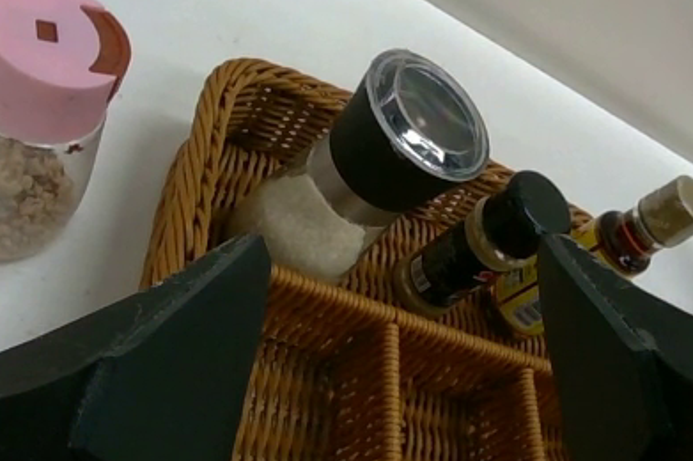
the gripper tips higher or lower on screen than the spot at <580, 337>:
Higher.
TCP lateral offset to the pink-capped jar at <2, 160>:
Left: 6 in.
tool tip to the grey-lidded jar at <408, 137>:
5 in.
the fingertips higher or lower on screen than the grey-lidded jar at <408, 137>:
Lower.
